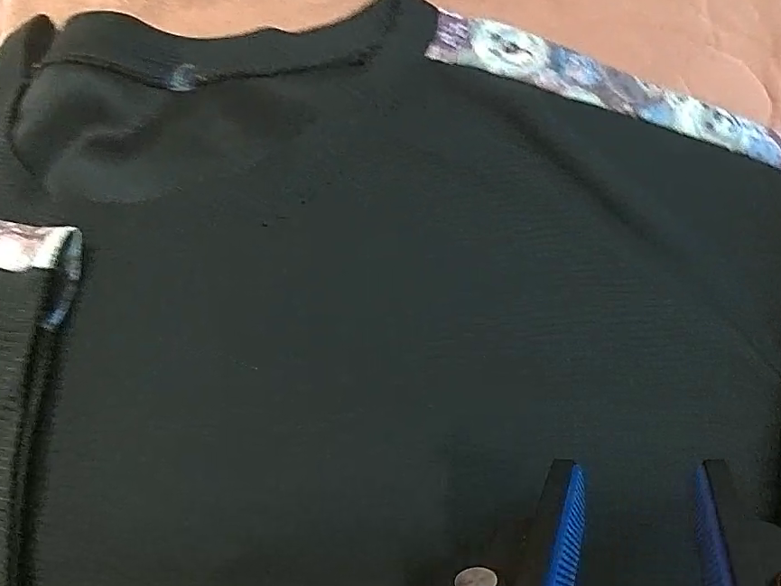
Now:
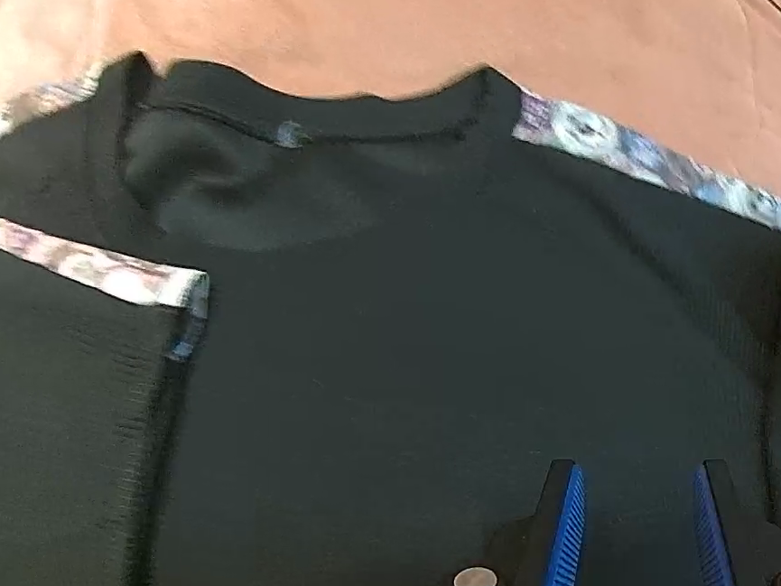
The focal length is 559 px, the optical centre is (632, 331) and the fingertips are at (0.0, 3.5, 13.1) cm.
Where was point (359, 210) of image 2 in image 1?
[257, 149]
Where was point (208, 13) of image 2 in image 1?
out of view
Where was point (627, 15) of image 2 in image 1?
out of view
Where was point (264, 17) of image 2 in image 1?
out of view
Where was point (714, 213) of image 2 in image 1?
[664, 135]
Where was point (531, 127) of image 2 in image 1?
[447, 47]
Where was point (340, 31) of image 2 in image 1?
out of view
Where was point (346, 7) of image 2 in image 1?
out of view
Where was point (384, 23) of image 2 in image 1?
out of view
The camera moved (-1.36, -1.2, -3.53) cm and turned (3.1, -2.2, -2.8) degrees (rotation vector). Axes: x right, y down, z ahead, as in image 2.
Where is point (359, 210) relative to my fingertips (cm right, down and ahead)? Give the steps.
Same point in image 1: (257, 149)
Lens distortion: too large to triangulate
Estimated depth ≈ 18.1 cm
Right of the camera ≈ -9.8 cm
Down from the camera ≈ -4.3 cm
Offset = (right, down, depth) − fingertips = (-9.8, -4.3, 18.1) − (0.0, 3.5, 13.1) = (-9.8, -7.8, 5.0) cm
If I closed now, would that point be between the fingertips? no
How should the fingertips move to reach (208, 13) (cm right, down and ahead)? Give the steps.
Same point in image 1: out of view, so can't triangulate
Estimated depth ≈ 16.3 cm
Right of the camera ≈ -18.9 cm
Down from the camera ≈ -14.2 cm
Offset = (right, down, depth) − fingertips = (-18.9, -14.2, 16.3) − (0.0, 3.5, 13.1) = (-18.9, -17.7, 3.2) cm
If I closed now, would that point be between the fingertips? no
